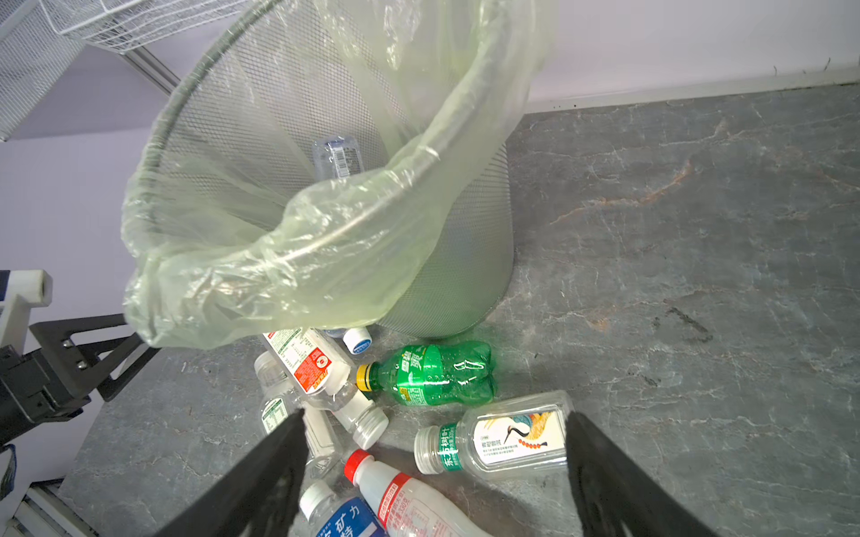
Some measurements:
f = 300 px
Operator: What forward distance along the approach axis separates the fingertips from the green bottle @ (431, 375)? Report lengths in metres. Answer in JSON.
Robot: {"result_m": 0.173}
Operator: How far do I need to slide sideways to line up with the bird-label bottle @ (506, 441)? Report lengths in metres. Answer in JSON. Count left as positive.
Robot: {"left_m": -0.060}
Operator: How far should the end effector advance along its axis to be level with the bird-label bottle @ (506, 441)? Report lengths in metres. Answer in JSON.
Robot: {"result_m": 0.113}
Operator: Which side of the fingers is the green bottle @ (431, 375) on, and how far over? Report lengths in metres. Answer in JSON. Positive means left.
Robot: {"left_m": 0.007}
